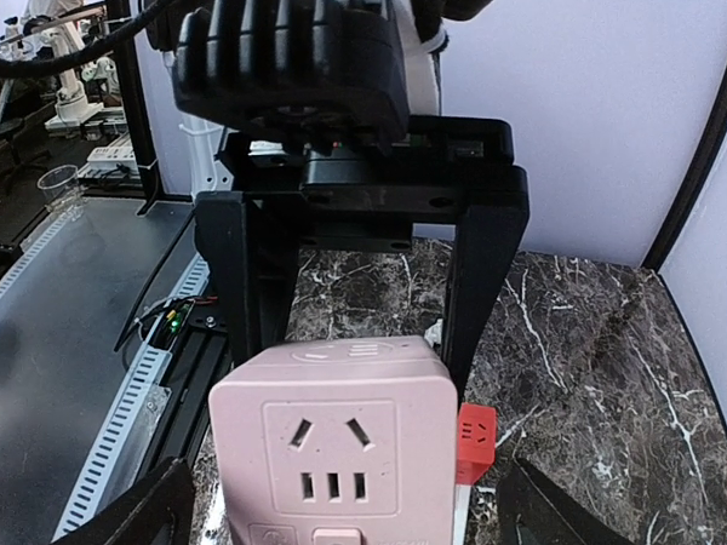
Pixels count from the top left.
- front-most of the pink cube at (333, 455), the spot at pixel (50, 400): pink cube at (333, 455)
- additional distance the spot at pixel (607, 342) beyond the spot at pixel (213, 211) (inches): 16
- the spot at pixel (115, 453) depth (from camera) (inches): 15
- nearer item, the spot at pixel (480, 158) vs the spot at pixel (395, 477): spot at pixel (395, 477)
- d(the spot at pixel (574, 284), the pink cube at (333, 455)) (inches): 26
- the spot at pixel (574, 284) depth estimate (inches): 25
